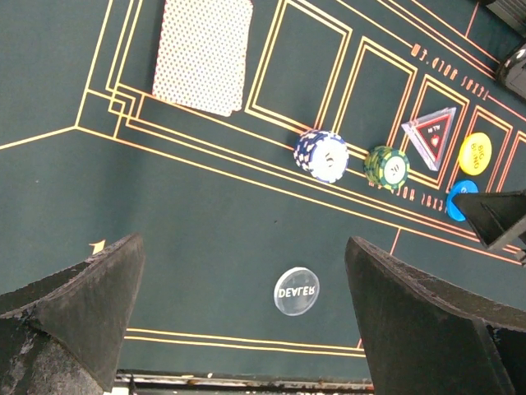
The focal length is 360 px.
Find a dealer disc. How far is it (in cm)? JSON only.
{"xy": [296, 290], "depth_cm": 36.0}
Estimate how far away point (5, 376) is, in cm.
6.2
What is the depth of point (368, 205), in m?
0.38
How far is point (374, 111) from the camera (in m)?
0.36
